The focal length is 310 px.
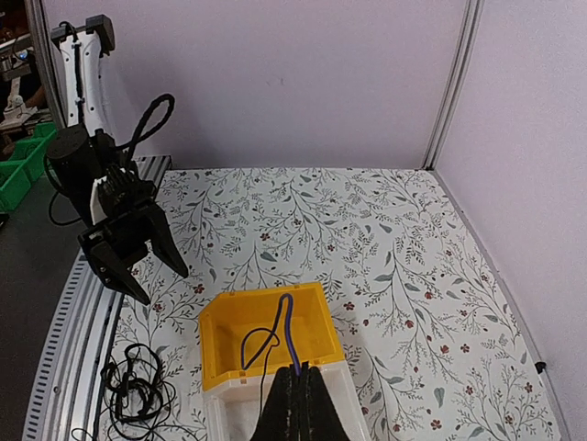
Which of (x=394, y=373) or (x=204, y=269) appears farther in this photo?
(x=204, y=269)

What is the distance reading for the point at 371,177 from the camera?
762 mm

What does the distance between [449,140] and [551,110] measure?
34.7 centimetres

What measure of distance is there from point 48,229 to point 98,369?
1.263ft

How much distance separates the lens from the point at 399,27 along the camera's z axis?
597 mm

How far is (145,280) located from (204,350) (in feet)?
0.632

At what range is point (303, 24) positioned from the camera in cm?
58.9

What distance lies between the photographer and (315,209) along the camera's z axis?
65.9 cm

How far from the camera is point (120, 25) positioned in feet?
1.748

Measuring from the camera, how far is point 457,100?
695mm

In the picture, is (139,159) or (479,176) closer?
(479,176)

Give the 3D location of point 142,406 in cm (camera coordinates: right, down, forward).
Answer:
(-20.6, 25.5, 33.7)

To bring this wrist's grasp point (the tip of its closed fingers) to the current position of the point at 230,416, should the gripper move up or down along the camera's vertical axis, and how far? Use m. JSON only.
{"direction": "down", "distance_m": 0.206}

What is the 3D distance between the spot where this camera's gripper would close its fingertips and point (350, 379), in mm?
277

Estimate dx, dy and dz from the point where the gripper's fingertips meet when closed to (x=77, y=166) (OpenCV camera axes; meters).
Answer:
(-0.243, -0.110, 0.194)

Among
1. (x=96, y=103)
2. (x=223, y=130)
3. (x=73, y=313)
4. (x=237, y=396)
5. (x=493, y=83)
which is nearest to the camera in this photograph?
(x=237, y=396)

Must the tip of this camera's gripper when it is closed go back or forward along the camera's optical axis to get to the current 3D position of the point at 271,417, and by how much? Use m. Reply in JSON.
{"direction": "back", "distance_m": 0.029}

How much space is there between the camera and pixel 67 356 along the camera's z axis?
1.215ft

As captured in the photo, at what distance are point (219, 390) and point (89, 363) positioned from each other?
0.232m

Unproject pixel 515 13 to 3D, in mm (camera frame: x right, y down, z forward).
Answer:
(450, -418, 432)

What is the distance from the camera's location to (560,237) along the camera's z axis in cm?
40.1

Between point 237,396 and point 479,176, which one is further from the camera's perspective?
point 479,176

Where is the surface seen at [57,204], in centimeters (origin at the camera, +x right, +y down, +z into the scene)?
(-58.6, -3.4, 61.8)

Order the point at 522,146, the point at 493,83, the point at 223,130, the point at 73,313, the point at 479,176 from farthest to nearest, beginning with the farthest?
1. the point at 223,130
2. the point at 479,176
3. the point at 493,83
4. the point at 522,146
5. the point at 73,313

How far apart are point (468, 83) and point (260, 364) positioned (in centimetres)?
75.3

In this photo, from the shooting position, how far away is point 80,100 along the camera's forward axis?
356mm

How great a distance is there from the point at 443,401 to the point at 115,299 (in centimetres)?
54.9
